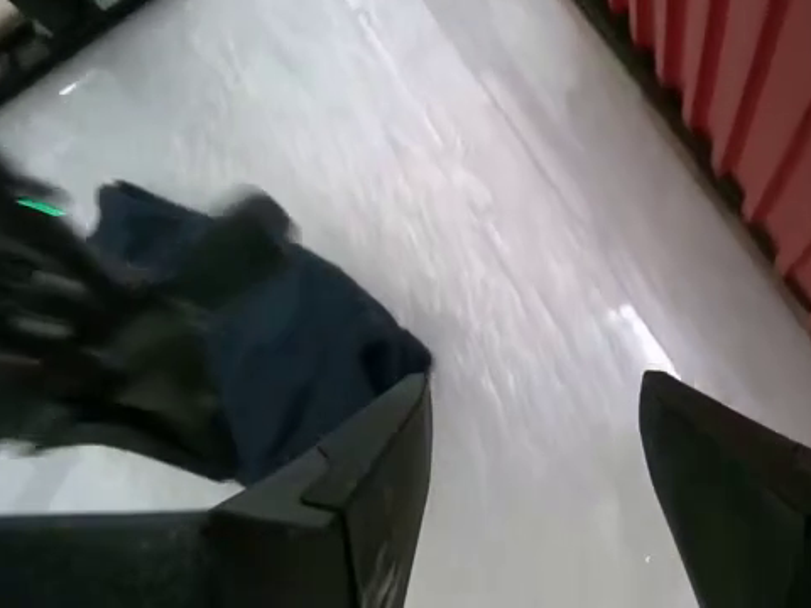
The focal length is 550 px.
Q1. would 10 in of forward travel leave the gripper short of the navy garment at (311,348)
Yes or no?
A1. no

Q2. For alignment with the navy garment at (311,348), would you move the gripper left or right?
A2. left

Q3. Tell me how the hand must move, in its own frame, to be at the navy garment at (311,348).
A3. 4.5 in to the left / 3.3 in down / 8.1 in forward

